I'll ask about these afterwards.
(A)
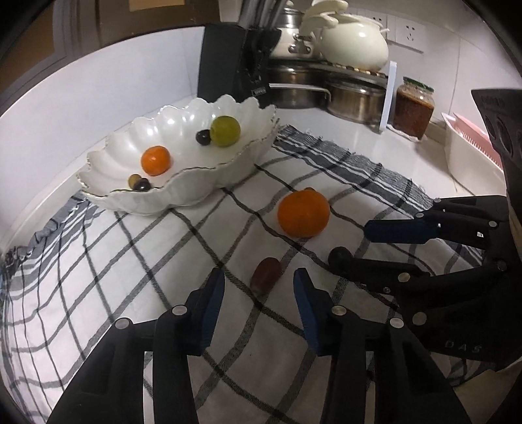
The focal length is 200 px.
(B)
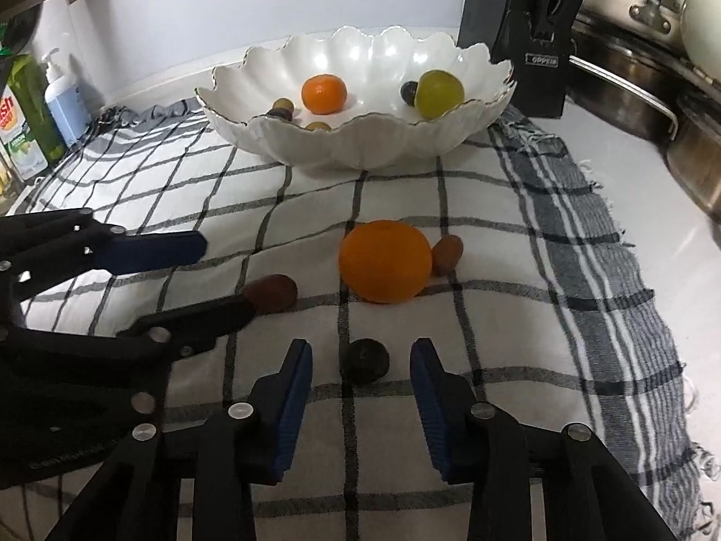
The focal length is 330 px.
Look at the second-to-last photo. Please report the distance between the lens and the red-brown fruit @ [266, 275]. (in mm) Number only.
147
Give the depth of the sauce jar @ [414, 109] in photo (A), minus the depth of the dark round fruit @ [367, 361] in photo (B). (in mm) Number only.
152
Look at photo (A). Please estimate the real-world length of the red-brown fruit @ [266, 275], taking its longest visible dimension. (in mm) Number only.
33
